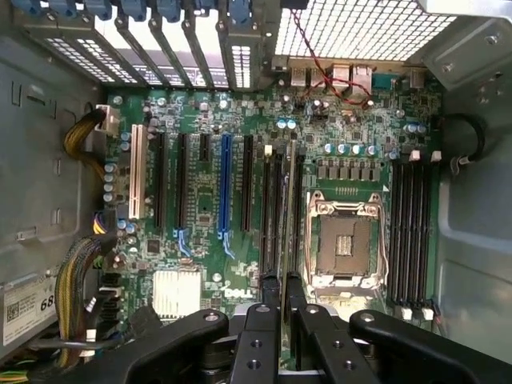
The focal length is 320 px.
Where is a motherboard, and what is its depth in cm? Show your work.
Location: (234, 188)
Opposite edges: (103, 198), (436, 197)
Size in the image = sqrt((436 - 103)**2 + (198 - 197)**2) = 333 px
Real size ~ 31.5 cm
Depth = focal length * real size / size in the image = 320 * 31.5 / 333 = 30.3 cm
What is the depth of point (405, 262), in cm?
30.1
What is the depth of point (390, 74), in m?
0.29
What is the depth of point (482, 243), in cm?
24.5
